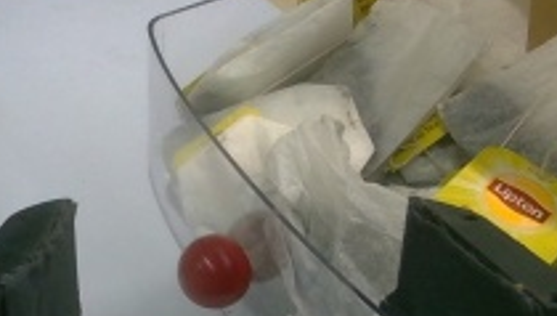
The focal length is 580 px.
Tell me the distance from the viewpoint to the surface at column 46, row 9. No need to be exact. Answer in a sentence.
Seen from the camera, the surface at column 46, row 9 lies at a depth of 417 millimetres.
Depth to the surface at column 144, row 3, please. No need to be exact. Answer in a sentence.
Seen from the camera, the surface at column 144, row 3 lies at a depth of 461 millimetres.
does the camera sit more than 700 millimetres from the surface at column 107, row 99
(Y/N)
N.
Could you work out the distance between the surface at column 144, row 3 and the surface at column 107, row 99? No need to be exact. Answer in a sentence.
The actual distance between the surface at column 144, row 3 and the surface at column 107, row 99 is close to 130 millimetres.
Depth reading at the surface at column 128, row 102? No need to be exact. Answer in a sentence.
Measured from the camera, the surface at column 128, row 102 is 367 millimetres away.
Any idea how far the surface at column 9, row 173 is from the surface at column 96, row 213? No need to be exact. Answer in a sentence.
The direct distance between the surface at column 9, row 173 and the surface at column 96, row 213 works out to 54 millimetres.
